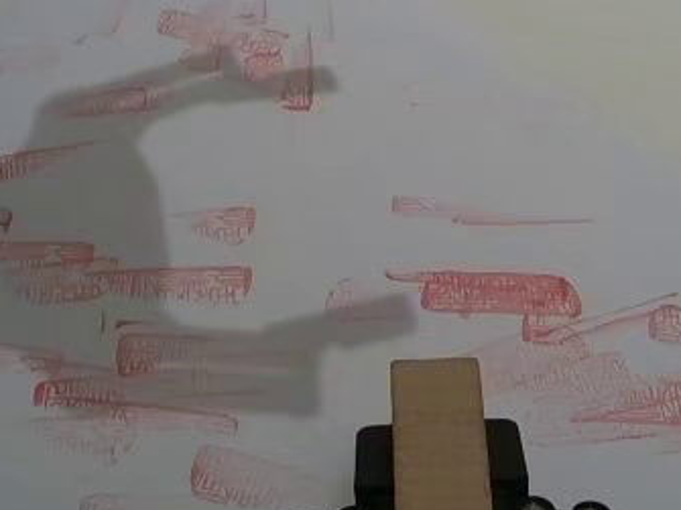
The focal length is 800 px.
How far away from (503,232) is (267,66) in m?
0.09

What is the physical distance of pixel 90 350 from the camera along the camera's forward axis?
20.4 centimetres

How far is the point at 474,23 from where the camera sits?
263mm

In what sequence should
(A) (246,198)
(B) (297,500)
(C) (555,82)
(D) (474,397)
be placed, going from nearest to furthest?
(D) (474,397)
(B) (297,500)
(A) (246,198)
(C) (555,82)

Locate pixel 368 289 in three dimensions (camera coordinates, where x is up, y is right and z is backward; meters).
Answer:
(-0.009, 0.008, -0.210)

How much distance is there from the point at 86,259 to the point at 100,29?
8.4cm

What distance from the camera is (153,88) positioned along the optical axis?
246 mm

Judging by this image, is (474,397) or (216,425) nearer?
(474,397)

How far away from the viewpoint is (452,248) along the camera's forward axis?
21.7cm

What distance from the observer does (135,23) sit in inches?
10.25

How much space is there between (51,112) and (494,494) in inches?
6.74

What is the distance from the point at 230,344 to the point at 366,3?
0.423ft

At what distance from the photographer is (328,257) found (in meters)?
0.22

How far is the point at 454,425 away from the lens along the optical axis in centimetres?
14.9

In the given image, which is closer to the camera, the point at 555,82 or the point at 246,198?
the point at 246,198

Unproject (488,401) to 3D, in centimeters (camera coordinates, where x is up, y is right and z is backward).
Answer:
(-3.6, 3.7, -19.4)

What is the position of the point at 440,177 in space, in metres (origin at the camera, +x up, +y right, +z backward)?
(0.022, 0.029, -0.230)

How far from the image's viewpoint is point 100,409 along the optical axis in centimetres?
19.6

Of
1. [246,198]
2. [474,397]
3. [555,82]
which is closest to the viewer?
[474,397]

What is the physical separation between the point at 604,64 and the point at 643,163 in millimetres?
41

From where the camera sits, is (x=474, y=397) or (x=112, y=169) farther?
(x=112, y=169)

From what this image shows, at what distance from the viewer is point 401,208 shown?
0.735 ft

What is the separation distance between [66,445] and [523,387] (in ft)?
0.36
